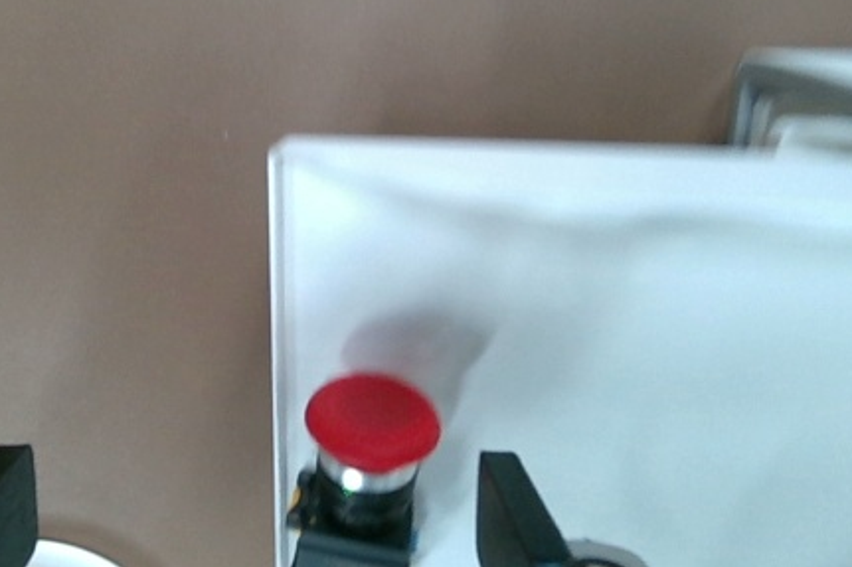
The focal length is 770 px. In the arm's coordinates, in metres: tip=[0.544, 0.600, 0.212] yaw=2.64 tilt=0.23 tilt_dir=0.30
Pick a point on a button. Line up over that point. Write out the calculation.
Button: pixel (364, 502)
Going straight down, the gripper lands at: (309, 335)
Gap right in the image ≈ 0.018 m
Gap up in the image ≈ -0.036 m
Image right, in the arm's axes = (cos(yaw), sin(yaw)) = (cos(2.64), sin(2.64)) = (-0.877, 0.481)
Image up, in the arm's axes = (-sin(yaw), cos(yaw)) = (-0.481, -0.877)
Move = gap right · image right + gap up · image up = 0.018 · (-0.877, 0.481) + (-0.036) · (-0.481, -0.877) = (0.002, 0.040) m
New position = tip + move = (0.544, 0.600) + (0.002, 0.040) = (0.546, 0.640) m
Length of the move = √(0.002² + 0.040²) = 0.040 m
Lined up to begin with (within 0.02 m)? 0.040 ≥ 0.02, so no
